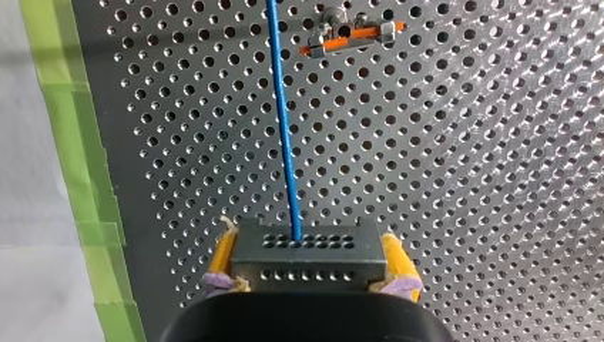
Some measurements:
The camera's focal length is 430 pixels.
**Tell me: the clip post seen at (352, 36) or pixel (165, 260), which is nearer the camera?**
clip post seen at (352, 36)

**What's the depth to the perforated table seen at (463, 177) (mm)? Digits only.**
368

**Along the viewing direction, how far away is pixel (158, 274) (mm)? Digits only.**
415

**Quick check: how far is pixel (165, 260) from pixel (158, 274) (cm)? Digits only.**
1.9

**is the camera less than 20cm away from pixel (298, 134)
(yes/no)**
no

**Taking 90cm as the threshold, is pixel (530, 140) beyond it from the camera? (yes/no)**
no

